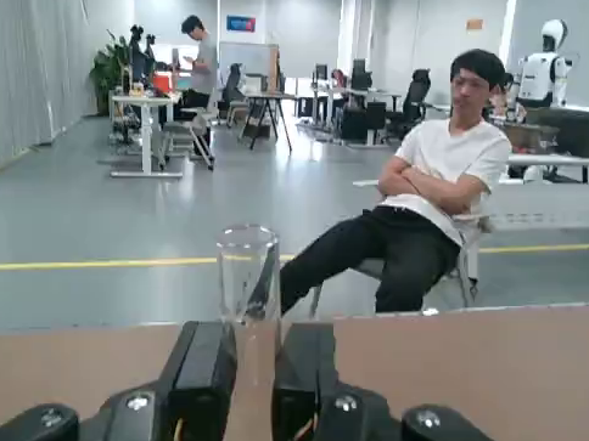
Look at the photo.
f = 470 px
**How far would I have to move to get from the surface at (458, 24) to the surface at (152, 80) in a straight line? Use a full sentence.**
Between the surface at (458, 24) and the surface at (152, 80), the distance is 3.96 m.

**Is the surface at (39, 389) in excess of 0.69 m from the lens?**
No.

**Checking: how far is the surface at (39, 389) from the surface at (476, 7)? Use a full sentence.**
The direct distance between the surface at (39, 389) and the surface at (476, 7) works out to 6.40 m.

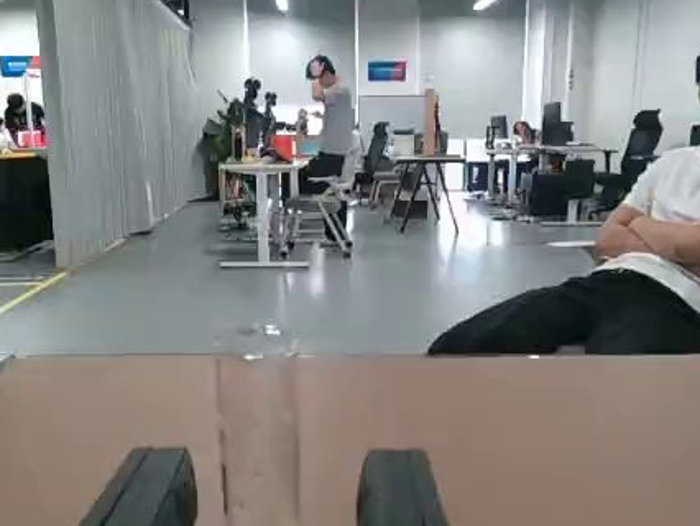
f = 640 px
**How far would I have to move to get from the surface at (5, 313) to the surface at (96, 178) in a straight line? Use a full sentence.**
Between the surface at (5, 313) and the surface at (96, 178), the distance is 1.75 m.

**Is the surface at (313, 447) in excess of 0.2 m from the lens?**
Yes.

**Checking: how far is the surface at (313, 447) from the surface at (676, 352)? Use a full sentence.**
The direct distance between the surface at (313, 447) and the surface at (676, 352) works out to 1.21 m.

